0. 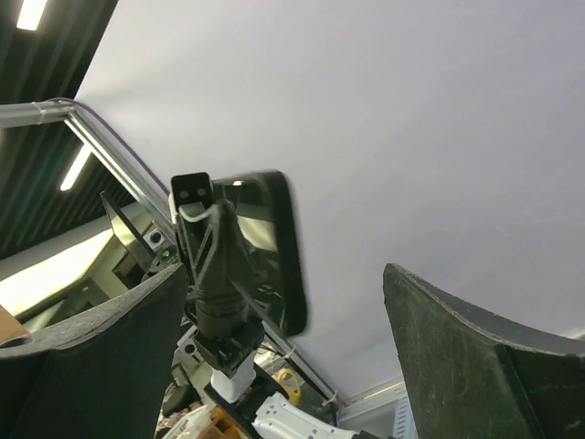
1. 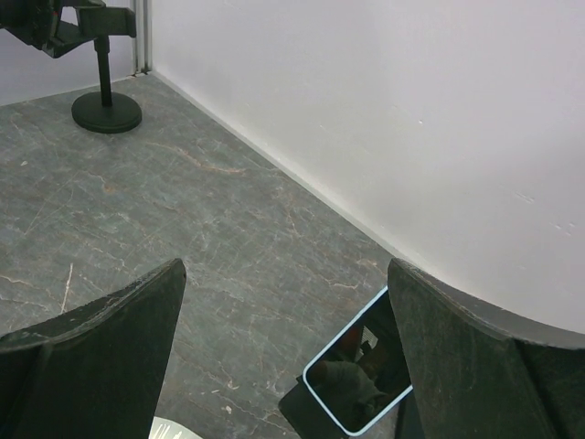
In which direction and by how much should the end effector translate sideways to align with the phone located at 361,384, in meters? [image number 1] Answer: 0.066 m to the right
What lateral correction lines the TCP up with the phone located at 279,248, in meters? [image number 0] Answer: 0.003 m to the left
